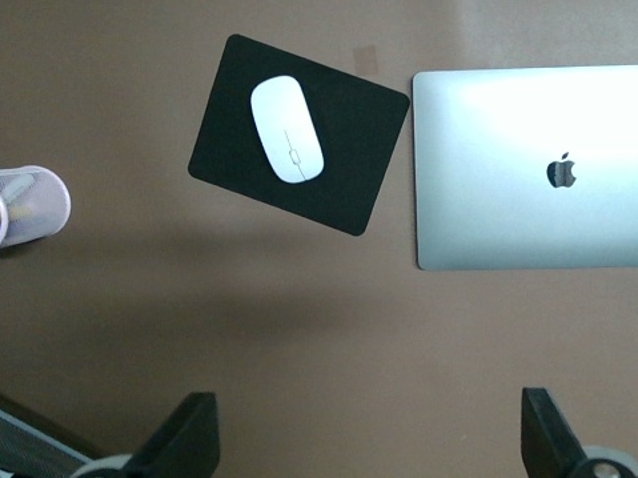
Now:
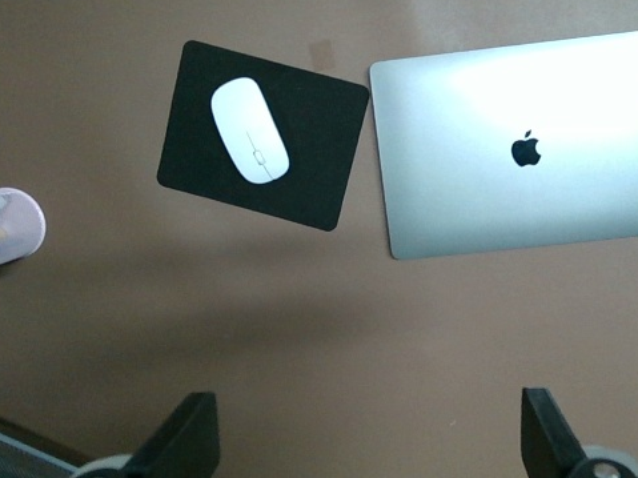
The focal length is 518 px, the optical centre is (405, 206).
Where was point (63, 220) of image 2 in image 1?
[88, 203]
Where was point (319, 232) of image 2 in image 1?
[346, 236]
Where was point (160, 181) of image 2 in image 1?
[191, 172]
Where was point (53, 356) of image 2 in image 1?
[65, 339]
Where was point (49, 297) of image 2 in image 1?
[67, 279]
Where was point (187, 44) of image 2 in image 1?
[230, 38]
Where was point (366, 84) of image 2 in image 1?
[408, 93]
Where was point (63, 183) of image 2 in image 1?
[92, 165]
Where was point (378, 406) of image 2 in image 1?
[390, 416]
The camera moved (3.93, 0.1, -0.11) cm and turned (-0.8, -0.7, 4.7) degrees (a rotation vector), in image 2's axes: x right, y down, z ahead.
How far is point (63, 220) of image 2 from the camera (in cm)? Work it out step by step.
Match in image 1: (88, 203)
Lens distortion: small
Corrected for the turn = (88, 203) rotated by (0.8, 0.7, -4.7) degrees = (97, 221)
Disparity in x = 97 - 63 = 34 px
Pixels from centre = 97 - 405 = -308 px
Depth = (focal length * move right - pixels from centre * move ahead) / disparity = (518 * 3.93 - (-308) * (-0.11)) / 34 = (2035.74 - 33.88) / 34 = 2001.86 / 34 = 58.9 cm
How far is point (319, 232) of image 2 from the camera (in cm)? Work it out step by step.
Match in image 1: (346, 236)
Lens distortion: small
Corrected for the turn = (346, 236) rotated by (0.8, 0.7, -4.7) degrees = (355, 233)
Disparity in x = 355 - 319 = 36 px
Pixels from centre = 355 - 405 = -50 px
Depth = (focal length * move right - pixels from centre * move ahead) / disparity = (518 * 3.93 - (-50) * (-0.11)) / 36 = (2035.74 - 5.5) / 36 = 2030.24 / 36 = 56.4 cm
